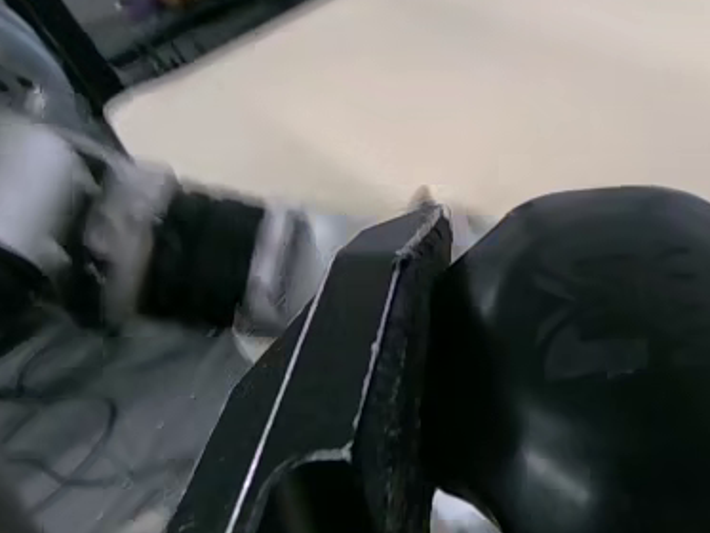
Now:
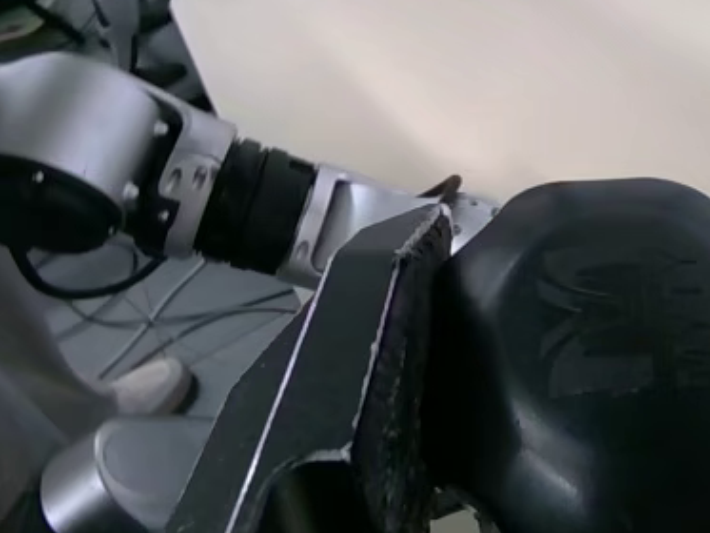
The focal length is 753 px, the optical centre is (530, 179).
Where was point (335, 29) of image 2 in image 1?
[287, 111]
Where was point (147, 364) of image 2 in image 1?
[136, 518]
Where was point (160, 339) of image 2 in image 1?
[147, 490]
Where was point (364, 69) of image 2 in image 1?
[322, 144]
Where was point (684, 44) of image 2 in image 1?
[648, 63]
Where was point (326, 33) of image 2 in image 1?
[278, 117]
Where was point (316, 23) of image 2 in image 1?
[267, 110]
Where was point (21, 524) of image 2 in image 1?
out of view
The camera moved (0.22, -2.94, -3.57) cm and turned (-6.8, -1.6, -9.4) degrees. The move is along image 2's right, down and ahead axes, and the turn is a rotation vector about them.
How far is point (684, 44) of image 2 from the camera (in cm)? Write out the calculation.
Same point in image 1: (648, 63)
Lens distortion: small
Without the rotation = (648, 63) rotated by (6.8, 1.6, 9.4) degrees = (698, -8)
Disparity in y = -8 − 44 = -52 px
Pixels from centre = -8 − 179 = -187 px
Depth = (focal length × move down − pixels from centre × move ahead) ÷ disparity = (753 × (-2.94) − (-187) × (-3.57)) ÷ (-52) = (-2213.82 − 667.59) ÷ (-52) = -2881.41 ÷ (-52) = 55.4 cm
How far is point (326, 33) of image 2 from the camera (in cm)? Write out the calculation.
Same point in image 1: (278, 117)
Lens distortion: small
Without the rotation = (278, 117) rotated by (6.8, 1.6, 9.4) degrees = (317, -12)
Disparity in y = -12 − 33 = -45 px
Pixels from centre = -12 − 179 = -191 px
Depth = (focal length × move down − pixels from centre × move ahead) ÷ disparity = (753 × (-2.94) − (-191) × (-3.57)) ÷ (-45) = (-2213.82 − 681.87) ÷ (-45) = -2895.69 ÷ (-45) = 64.3 cm
